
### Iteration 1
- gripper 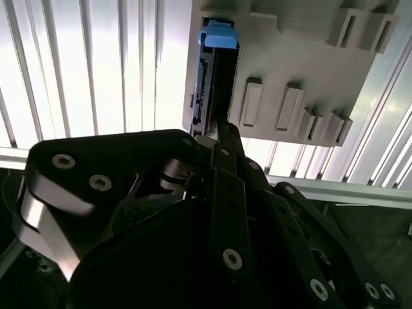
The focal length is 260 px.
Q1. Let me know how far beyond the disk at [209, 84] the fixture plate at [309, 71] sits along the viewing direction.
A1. 138 millimetres

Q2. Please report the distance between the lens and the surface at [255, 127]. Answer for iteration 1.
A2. 323 millimetres

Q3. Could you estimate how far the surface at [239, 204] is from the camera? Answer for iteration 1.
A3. 87 millimetres


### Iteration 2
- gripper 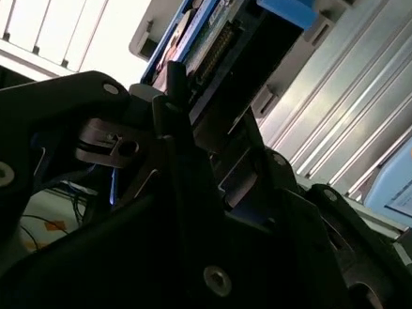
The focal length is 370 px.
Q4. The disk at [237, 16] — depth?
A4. 129 millimetres

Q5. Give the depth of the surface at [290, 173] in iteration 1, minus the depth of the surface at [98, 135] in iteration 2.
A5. 266 millimetres

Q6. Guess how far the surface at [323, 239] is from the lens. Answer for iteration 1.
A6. 101 millimetres

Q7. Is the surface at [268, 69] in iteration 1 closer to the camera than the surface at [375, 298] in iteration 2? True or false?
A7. False

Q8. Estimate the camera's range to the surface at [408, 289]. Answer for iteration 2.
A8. 100 millimetres

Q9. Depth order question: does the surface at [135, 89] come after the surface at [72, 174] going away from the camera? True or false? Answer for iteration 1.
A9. True

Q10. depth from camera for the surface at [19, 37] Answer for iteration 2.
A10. 447 millimetres

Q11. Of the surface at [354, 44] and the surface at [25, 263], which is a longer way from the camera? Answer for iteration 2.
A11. The surface at [354, 44]

